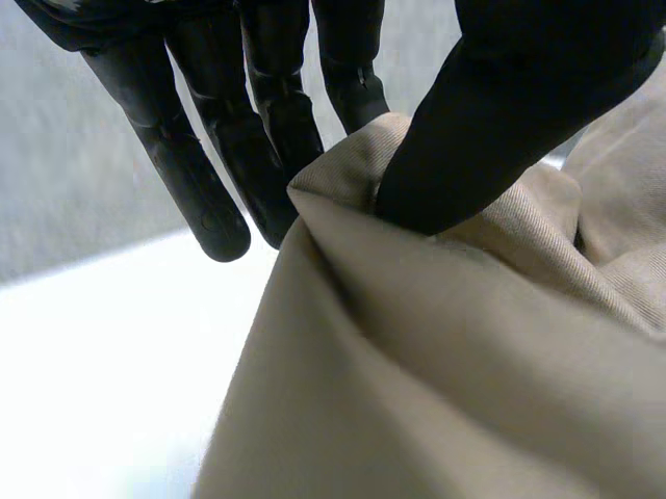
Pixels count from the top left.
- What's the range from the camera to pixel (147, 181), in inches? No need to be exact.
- It's roughly 26 inches from the lens.
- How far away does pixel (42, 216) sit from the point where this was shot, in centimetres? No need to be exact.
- 60 centimetres from the camera.
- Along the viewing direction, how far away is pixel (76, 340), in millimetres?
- It's about 467 millimetres away.
